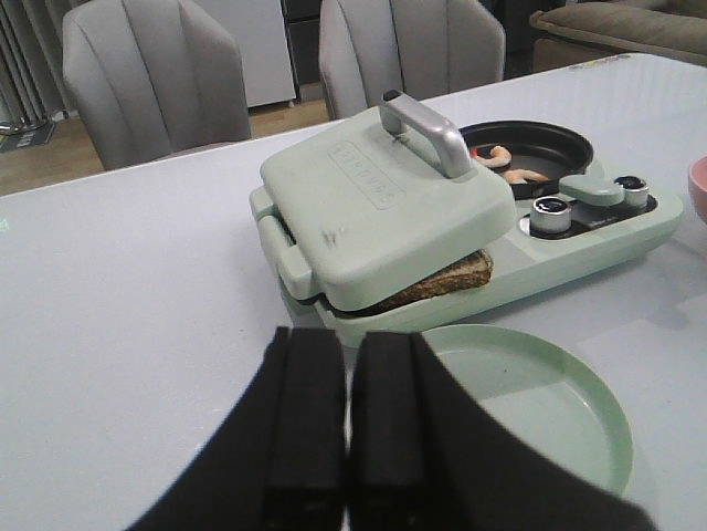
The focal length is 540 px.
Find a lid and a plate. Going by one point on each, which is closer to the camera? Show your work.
Lid: at (361, 215), depth ≈ 43.8 cm
Plate: at (548, 398), depth ≈ 39.1 cm
Comparison: 39.1 < 43.8
Answer: plate
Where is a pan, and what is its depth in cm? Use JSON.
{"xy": [550, 149], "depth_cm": 61.6}
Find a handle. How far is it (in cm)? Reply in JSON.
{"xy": [399, 110], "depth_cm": 48.2}
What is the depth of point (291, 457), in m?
0.078
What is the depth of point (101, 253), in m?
0.644
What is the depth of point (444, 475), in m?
0.071
